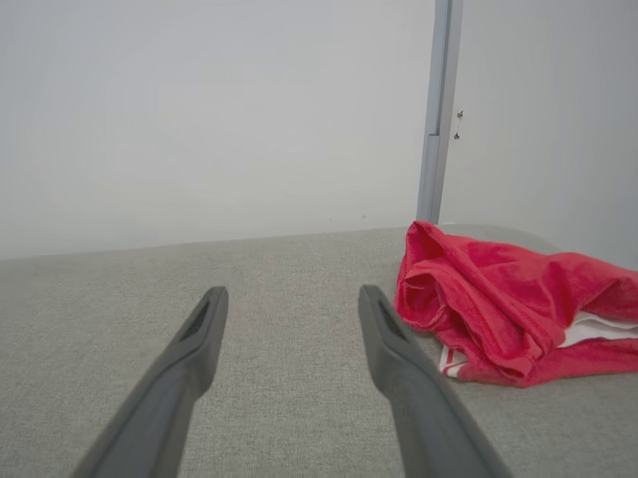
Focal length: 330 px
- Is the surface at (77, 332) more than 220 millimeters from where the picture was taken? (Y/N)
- Y
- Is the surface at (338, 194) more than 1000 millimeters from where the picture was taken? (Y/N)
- N
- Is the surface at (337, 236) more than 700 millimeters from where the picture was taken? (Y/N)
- N
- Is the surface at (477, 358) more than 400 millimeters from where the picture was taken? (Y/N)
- N
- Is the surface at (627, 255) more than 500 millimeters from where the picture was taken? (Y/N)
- Y
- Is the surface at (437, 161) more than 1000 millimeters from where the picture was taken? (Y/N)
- N
